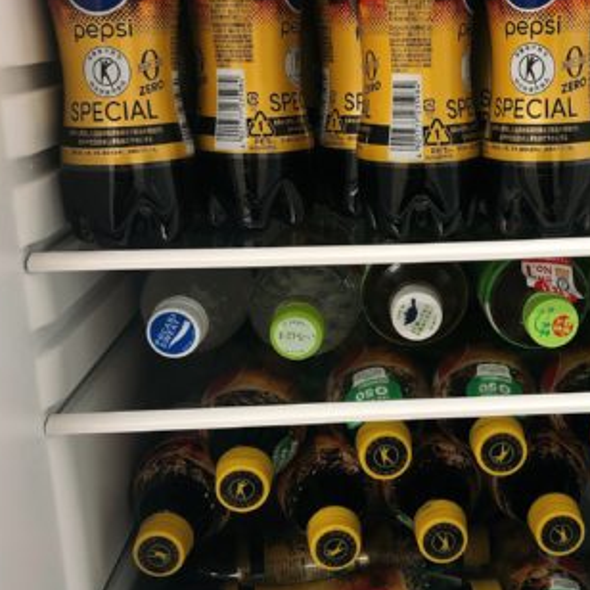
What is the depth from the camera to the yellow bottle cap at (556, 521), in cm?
57.7
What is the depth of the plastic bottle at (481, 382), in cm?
64.7
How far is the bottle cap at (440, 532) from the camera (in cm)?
56.8
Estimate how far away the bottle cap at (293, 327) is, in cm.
53.5
